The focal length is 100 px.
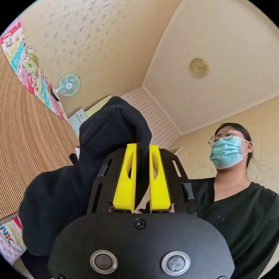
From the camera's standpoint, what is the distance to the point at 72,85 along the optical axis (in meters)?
1.922

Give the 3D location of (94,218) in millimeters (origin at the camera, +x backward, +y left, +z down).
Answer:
(-46, 28, 47)

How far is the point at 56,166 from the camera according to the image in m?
0.844

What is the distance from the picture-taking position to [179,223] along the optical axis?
0.042 m

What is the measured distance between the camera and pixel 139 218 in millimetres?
47

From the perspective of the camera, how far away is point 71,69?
1.837m

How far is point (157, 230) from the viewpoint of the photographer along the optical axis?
0.132 ft

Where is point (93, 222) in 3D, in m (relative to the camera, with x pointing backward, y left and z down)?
(-0.044, 0.028, 0.048)

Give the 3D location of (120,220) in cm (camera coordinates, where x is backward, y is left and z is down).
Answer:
(-4.5, 1.2, 4.6)

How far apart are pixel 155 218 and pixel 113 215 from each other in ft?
0.081

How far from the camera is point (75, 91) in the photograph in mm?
2061

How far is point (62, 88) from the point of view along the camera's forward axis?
1.809 meters

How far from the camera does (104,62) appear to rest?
229.6 centimetres
